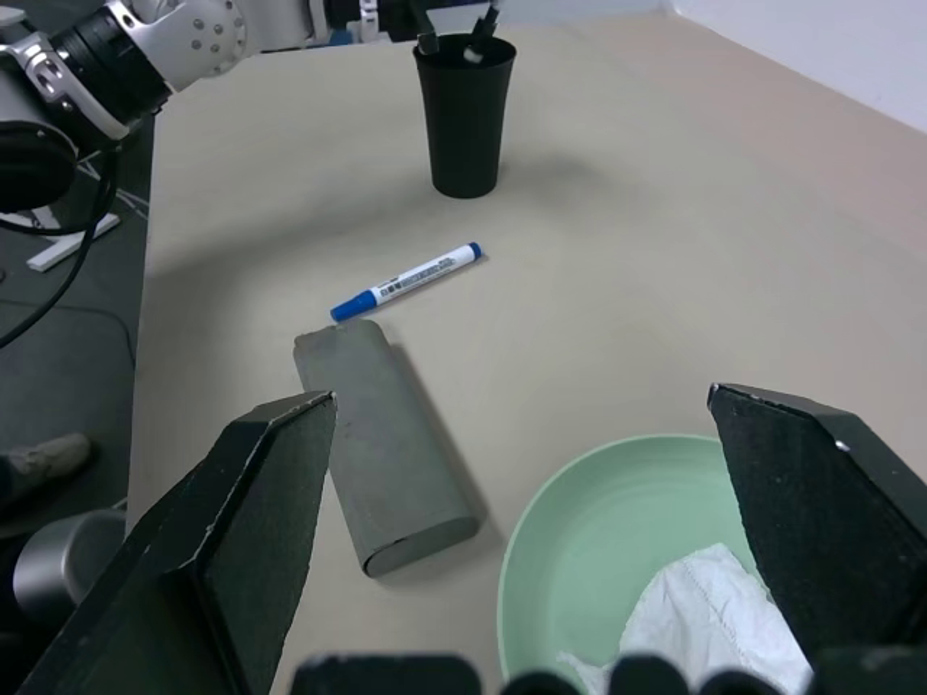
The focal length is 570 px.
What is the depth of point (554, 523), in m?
0.274
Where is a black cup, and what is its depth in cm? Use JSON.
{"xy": [468, 162], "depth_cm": 46.8}
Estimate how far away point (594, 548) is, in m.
0.270
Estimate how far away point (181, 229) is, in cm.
45.3
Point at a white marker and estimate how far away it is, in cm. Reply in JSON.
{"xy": [445, 264], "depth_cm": 41.4}
